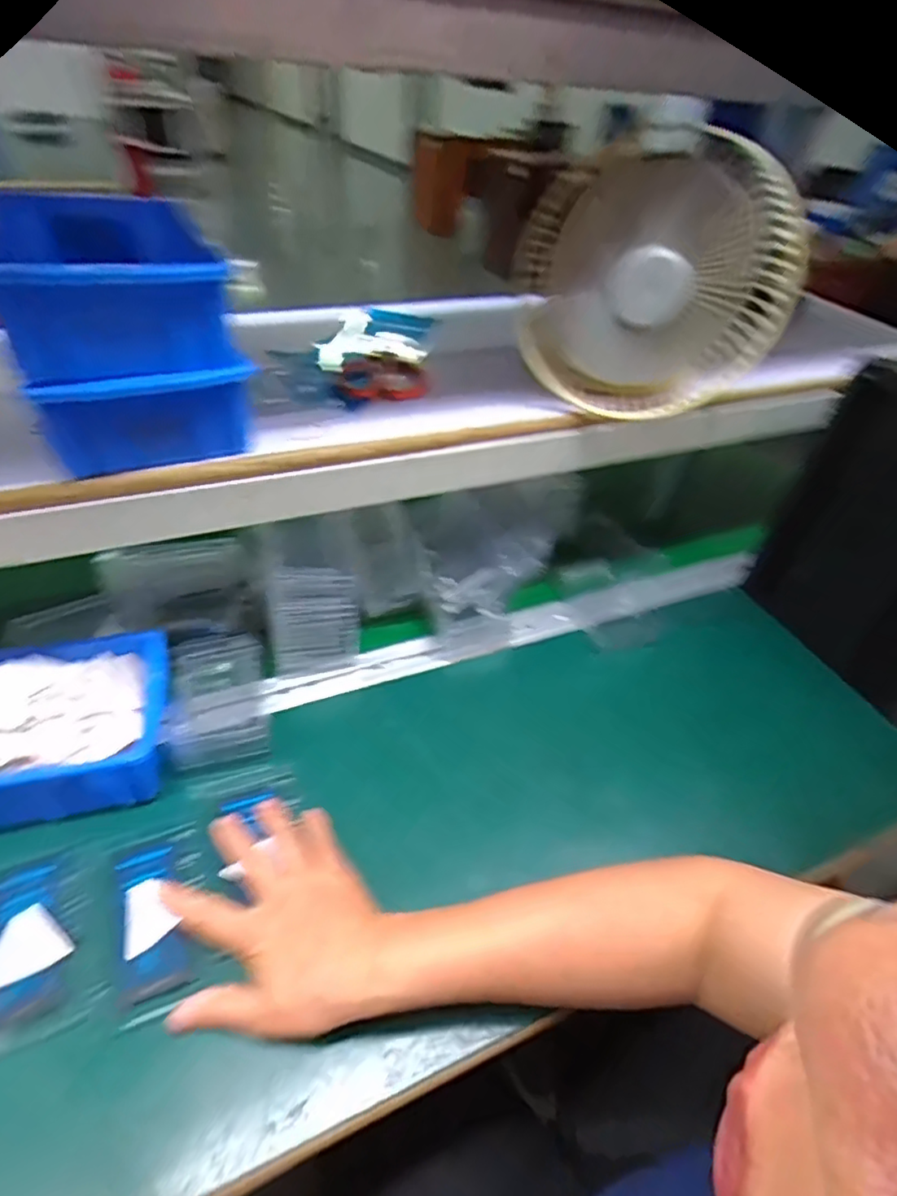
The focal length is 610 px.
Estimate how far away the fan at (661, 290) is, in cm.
48.7
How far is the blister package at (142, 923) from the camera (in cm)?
40.9
